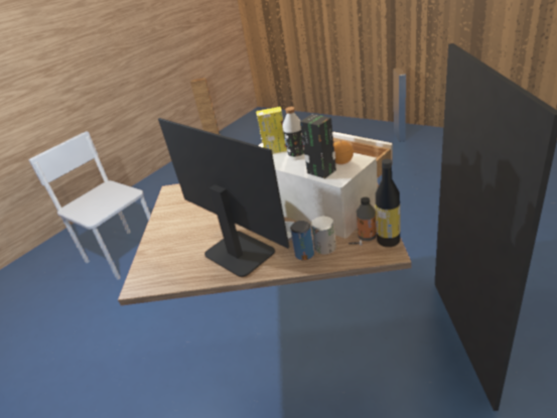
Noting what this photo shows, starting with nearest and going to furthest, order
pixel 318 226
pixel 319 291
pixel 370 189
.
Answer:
pixel 318 226
pixel 370 189
pixel 319 291

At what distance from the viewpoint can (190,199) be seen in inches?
61.47

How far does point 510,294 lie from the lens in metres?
1.48

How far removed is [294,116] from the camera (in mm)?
1505

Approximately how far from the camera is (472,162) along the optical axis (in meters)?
1.63

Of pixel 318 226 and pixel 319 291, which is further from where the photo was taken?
pixel 319 291

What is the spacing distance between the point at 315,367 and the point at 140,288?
1050 mm

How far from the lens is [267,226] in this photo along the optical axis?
1284 mm

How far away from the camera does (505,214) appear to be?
1.43 metres

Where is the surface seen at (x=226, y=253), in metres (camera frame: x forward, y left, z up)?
(1.512, 0.184, -0.155)

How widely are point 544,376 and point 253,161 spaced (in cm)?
166.1

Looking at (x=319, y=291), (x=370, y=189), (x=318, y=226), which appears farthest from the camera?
(x=319, y=291)

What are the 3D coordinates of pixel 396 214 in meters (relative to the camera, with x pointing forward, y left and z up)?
(1.352, -0.368, -0.015)

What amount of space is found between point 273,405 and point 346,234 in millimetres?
978

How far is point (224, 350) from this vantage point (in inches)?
89.48

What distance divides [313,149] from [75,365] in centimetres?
186.3

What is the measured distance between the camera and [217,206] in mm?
1388

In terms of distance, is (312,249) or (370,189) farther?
(370,189)

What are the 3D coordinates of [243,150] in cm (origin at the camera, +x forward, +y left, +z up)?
(117.1, 9.6, 15.9)

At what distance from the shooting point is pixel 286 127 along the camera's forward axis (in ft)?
4.96

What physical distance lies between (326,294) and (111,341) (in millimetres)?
1254

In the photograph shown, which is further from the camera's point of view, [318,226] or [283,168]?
[283,168]

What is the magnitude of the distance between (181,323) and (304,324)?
0.71 m
